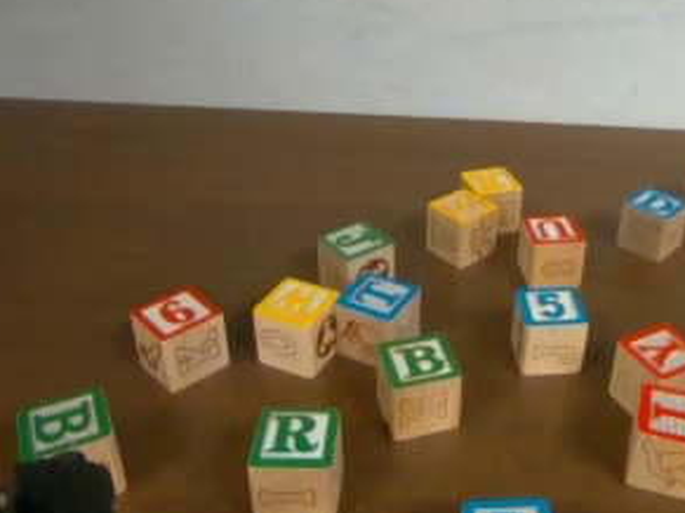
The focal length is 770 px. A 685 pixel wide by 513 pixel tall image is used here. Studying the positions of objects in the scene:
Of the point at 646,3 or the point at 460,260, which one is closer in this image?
the point at 460,260

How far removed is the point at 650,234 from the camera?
427 mm

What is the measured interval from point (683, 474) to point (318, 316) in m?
0.170

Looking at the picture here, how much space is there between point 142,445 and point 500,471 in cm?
14.8

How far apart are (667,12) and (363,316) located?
36.8 centimetres

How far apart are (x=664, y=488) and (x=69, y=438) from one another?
228 mm

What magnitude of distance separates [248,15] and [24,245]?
24.2 cm

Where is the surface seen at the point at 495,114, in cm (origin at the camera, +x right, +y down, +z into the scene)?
(12.6, -11.7, 61.4)

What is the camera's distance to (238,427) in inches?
13.61

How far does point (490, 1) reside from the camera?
0.563m

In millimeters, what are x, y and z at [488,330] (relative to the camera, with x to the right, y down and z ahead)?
(75, 38, 389)

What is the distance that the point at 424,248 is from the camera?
0.456 meters

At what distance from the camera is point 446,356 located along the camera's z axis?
1.078ft

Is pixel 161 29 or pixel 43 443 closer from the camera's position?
pixel 43 443

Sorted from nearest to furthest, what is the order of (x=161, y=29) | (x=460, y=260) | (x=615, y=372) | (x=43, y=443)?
(x=43, y=443) → (x=615, y=372) → (x=460, y=260) → (x=161, y=29)

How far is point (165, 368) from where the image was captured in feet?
1.177

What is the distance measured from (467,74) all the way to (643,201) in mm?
214

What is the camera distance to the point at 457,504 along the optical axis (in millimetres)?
301

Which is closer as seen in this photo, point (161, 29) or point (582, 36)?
point (582, 36)

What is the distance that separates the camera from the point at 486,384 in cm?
35.6

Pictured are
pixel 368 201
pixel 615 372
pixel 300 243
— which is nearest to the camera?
pixel 615 372

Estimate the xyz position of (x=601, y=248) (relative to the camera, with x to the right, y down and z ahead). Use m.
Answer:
(0.157, -0.005, 0.447)

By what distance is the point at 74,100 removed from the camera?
0.666m
